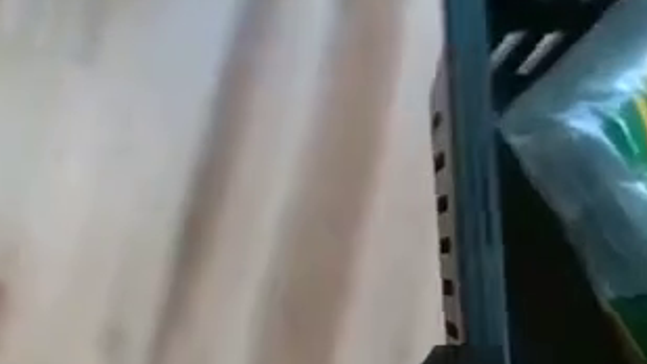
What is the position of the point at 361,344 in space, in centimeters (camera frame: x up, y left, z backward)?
(-8.1, -1.9, -33.3)

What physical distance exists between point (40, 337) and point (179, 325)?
5.2 centimetres

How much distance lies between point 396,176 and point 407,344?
0.087 meters

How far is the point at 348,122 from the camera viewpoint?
1.123 feet

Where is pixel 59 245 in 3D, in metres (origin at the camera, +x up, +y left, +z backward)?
(-0.026, 0.102, -0.280)

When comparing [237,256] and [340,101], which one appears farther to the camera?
[340,101]

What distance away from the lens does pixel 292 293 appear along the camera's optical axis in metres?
0.320

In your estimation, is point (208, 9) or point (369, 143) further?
point (369, 143)

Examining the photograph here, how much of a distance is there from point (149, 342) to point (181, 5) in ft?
0.474

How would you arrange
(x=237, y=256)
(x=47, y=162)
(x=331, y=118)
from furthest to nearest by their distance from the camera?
(x=331, y=118), (x=237, y=256), (x=47, y=162)

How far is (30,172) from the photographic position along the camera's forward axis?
0.279m

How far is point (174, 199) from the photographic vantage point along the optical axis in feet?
0.990

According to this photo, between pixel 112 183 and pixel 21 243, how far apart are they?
0.133 ft

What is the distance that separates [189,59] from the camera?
311mm

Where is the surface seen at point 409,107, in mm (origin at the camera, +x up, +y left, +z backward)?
(38, -46, -359)

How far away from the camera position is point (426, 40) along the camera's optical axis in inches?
14.48

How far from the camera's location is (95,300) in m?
0.283

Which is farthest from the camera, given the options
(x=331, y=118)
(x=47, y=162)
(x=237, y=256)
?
(x=331, y=118)

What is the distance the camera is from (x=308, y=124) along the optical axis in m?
0.332

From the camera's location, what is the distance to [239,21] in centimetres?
32.2

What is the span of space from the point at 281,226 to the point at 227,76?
0.234 ft

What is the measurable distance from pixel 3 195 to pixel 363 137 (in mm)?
160
